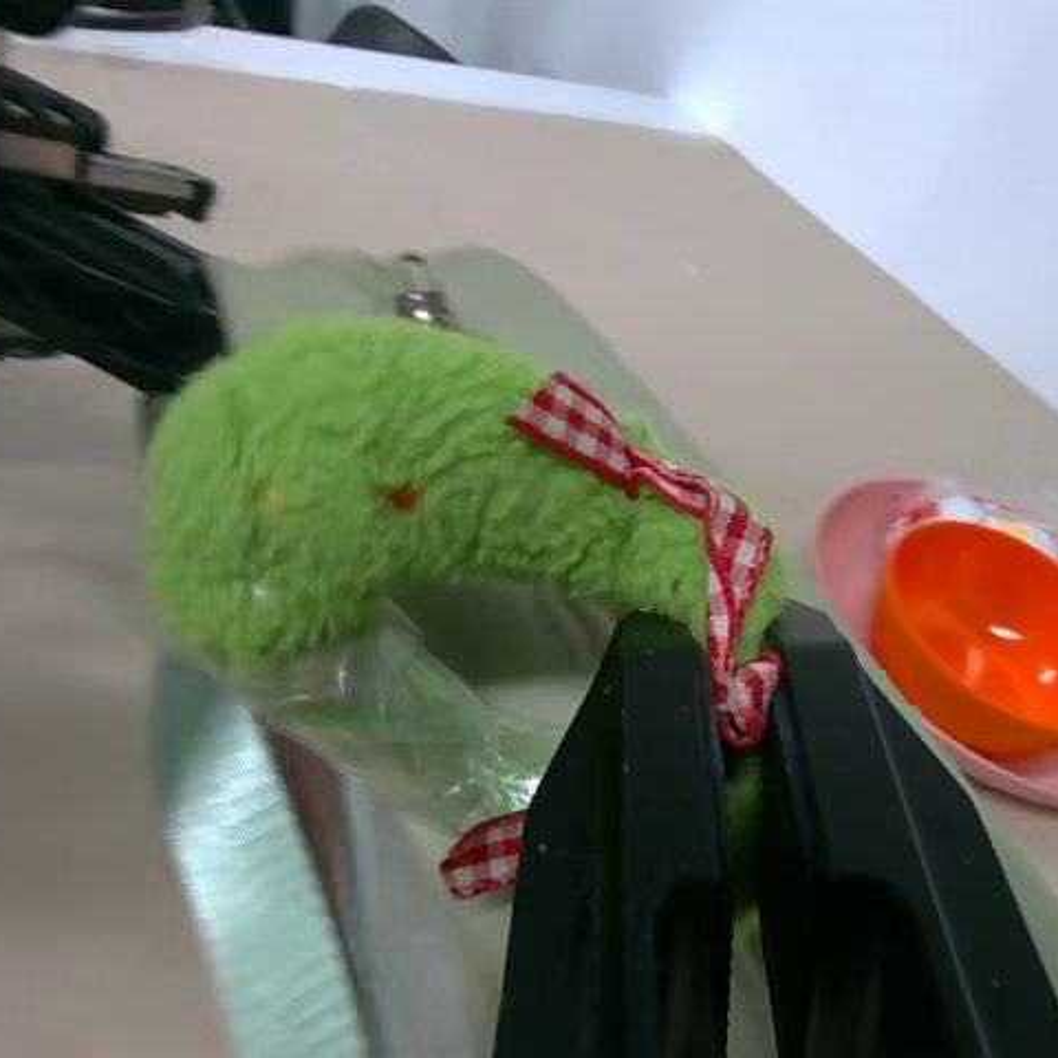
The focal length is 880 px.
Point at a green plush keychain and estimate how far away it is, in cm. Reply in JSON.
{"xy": [353, 461], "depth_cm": 8.4}
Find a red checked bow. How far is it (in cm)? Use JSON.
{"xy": [563, 417], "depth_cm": 8.9}
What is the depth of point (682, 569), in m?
0.084
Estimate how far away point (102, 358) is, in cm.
18.3
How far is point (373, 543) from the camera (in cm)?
8.7
